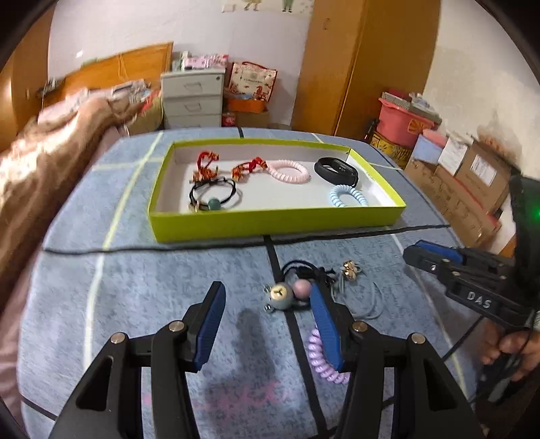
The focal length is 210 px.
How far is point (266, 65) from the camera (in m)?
1.27
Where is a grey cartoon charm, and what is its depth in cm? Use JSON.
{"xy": [280, 298], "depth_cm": 13.9}
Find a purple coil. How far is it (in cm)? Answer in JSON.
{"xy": [321, 366], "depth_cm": 11.0}
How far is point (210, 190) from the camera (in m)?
0.22
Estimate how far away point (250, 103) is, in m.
1.33
